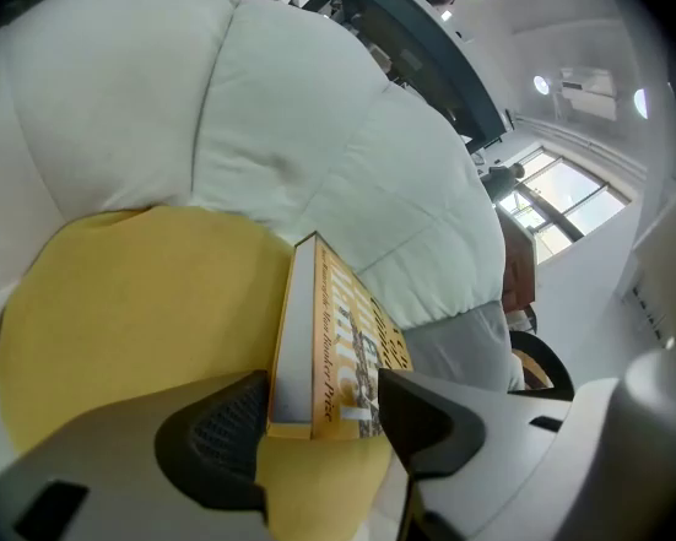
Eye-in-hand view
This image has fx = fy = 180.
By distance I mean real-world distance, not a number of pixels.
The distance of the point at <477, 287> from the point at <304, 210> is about 14 inches.
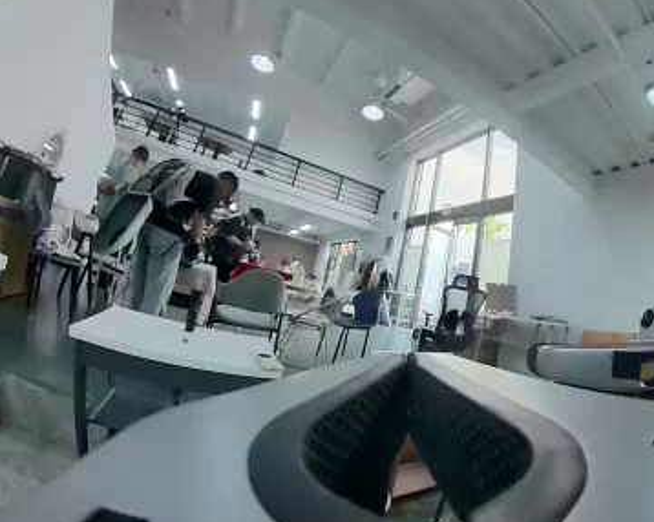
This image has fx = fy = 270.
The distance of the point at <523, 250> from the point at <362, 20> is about 146 inches.
